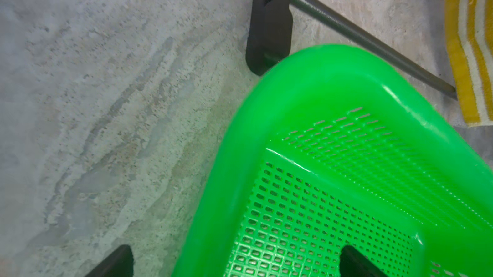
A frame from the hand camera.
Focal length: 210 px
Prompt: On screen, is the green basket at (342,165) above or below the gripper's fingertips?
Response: The green basket at (342,165) appears above the gripper's fingertips in the 2D image.

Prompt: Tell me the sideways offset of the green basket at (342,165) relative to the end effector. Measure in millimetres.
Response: Close to 84 mm right.

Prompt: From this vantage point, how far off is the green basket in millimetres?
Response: About 175 mm.

